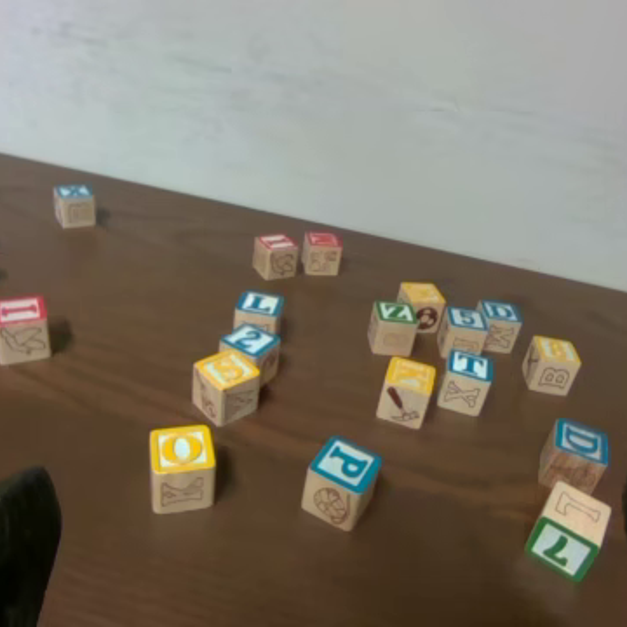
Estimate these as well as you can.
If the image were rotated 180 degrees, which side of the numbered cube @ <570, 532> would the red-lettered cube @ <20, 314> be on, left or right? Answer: right
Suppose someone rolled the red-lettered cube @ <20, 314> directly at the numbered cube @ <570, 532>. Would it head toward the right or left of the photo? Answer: right
